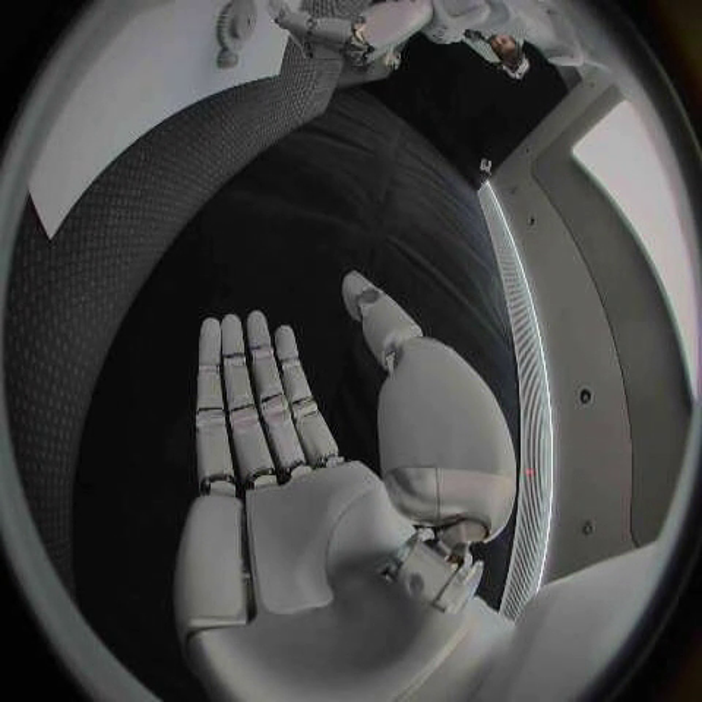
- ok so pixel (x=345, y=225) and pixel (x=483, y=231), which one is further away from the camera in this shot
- pixel (x=483, y=231)
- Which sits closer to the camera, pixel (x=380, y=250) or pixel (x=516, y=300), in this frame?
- pixel (x=380, y=250)
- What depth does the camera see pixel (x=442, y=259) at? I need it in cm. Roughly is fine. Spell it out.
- one hundred one centimetres
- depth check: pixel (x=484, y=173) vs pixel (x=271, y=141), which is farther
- pixel (x=484, y=173)
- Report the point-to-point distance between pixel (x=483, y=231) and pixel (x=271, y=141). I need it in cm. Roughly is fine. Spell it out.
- two hundred twenty-six centimetres
